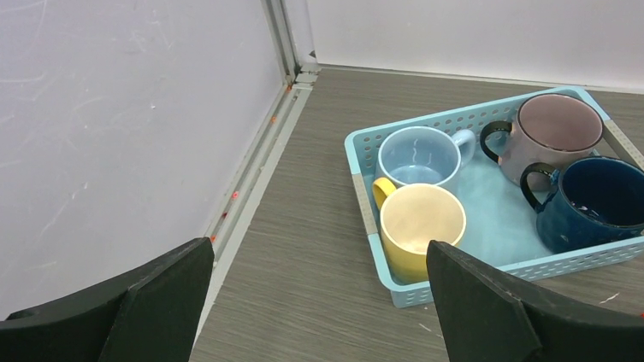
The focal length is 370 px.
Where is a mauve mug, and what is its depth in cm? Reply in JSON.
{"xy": [555, 129], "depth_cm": 41.4}
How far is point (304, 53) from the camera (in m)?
0.68
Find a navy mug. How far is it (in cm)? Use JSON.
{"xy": [603, 204], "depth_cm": 40.4}
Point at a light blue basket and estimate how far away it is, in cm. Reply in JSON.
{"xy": [499, 240], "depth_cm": 43.5}
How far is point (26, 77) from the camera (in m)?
0.29
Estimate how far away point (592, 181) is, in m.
0.40
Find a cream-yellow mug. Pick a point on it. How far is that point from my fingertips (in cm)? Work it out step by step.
Where the fingertips would meet: pixel (317, 249), depth ≈ 14.9 cm
Cream-yellow mug: pixel (422, 210), depth ≈ 36.6 cm
Ahead = object depth − fingertip depth = 36.6 − 14.9 = 21.7 cm
Right of the fingertips ≈ 9.9 cm
Down from the fingertips ≈ -1.1 cm
Distance = √(ahead² + right² + down²) = √(21.7² + 9.9² + (-1.1)²) = 23.9 cm
